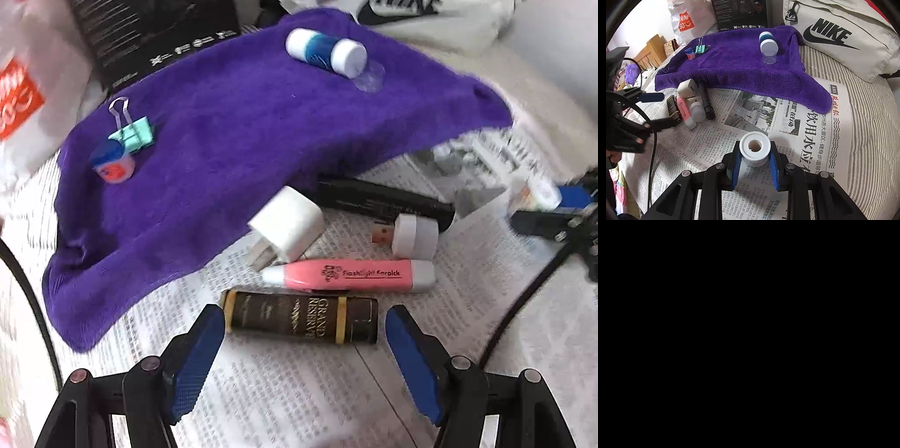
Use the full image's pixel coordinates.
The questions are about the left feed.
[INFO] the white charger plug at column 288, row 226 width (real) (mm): 31
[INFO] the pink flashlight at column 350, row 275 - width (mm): 16
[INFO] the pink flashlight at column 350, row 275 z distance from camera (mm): 130
